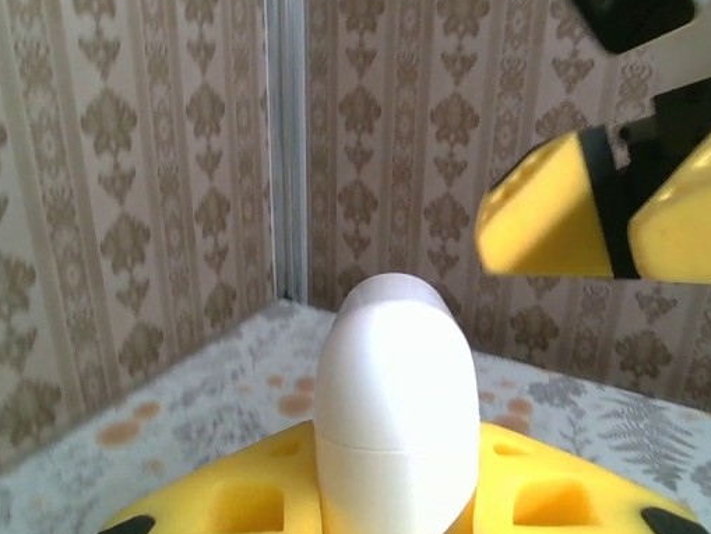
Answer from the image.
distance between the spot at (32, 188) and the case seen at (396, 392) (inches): 22.3
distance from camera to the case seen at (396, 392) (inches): 2.4
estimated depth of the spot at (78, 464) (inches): 20.9
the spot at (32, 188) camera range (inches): 20.8
